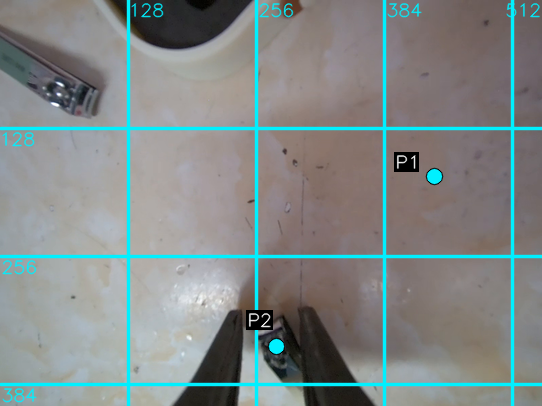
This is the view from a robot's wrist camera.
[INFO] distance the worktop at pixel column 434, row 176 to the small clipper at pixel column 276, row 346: 8.9 cm
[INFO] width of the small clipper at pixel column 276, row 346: 1.6 cm
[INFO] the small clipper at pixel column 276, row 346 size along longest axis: 2.5 cm
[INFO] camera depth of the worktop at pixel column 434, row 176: 8.5 cm
